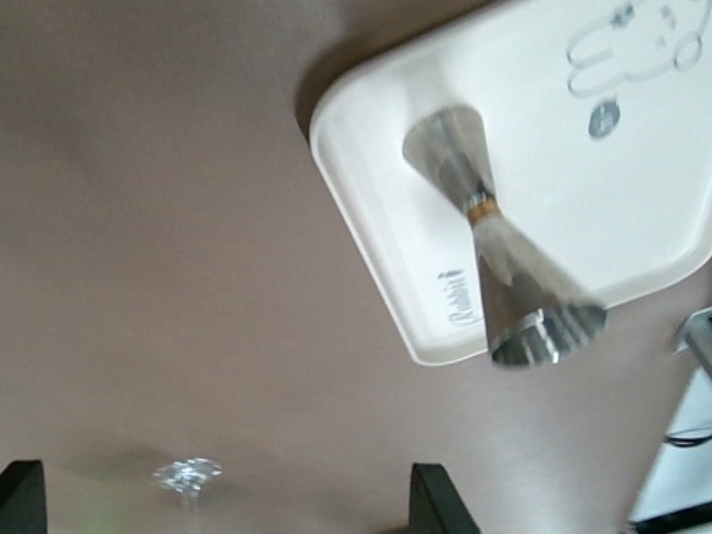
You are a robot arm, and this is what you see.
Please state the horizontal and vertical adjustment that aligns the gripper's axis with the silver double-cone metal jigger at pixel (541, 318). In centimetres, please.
Right: 11.1 centimeters, up: 3.7 centimeters
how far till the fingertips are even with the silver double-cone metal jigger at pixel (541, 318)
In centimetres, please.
6.7 centimeters
